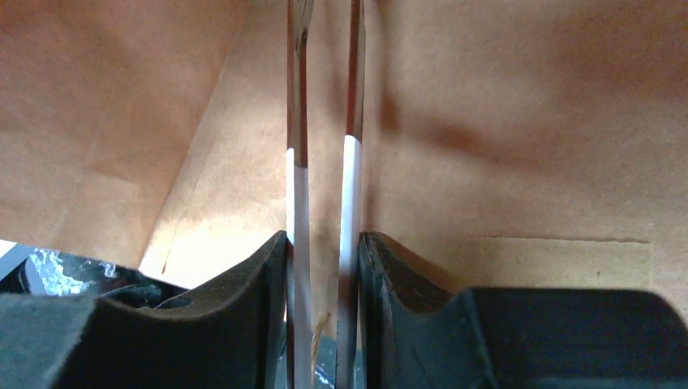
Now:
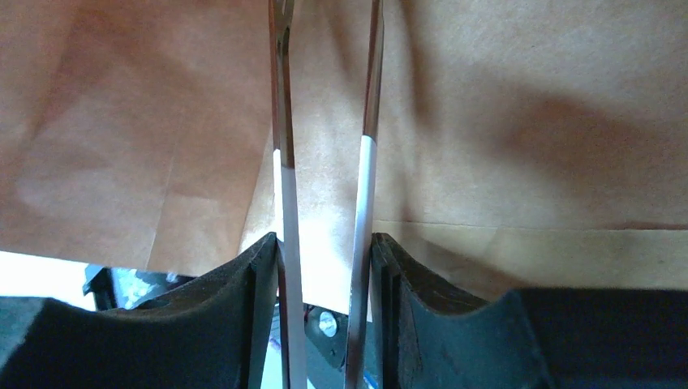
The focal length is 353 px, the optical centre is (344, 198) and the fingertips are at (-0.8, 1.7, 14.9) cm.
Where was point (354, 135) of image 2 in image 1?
[321, 132]
